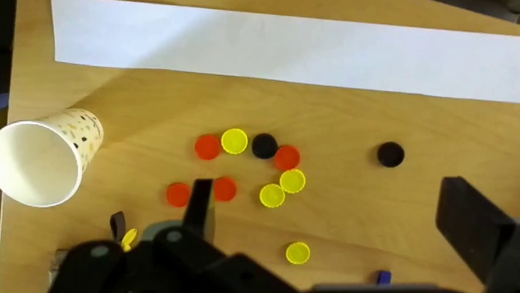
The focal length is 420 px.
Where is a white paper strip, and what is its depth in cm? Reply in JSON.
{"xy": [327, 50], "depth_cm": 47.7}
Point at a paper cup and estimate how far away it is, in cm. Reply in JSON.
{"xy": [39, 161], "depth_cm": 45.4}
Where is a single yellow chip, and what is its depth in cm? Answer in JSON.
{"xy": [298, 252], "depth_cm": 56.3}
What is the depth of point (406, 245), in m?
0.564
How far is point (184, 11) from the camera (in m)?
0.464
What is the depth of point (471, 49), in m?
0.475
